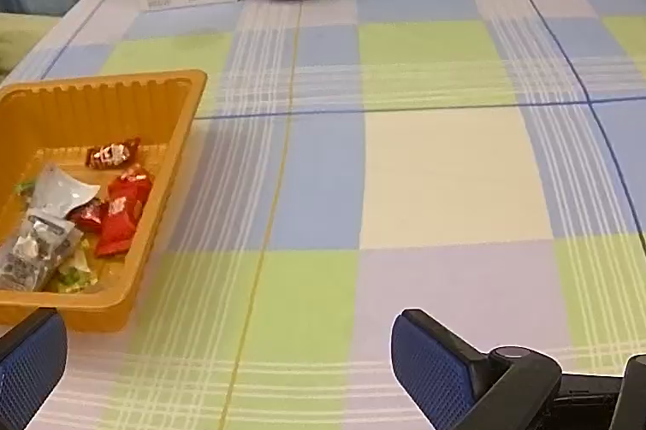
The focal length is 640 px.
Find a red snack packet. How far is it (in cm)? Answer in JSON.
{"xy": [114, 155], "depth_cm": 58.1}
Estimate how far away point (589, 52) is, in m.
0.603
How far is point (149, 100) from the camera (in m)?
0.585
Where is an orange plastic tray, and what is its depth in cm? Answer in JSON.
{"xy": [33, 124], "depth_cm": 62.0}
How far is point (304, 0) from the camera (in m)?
0.801
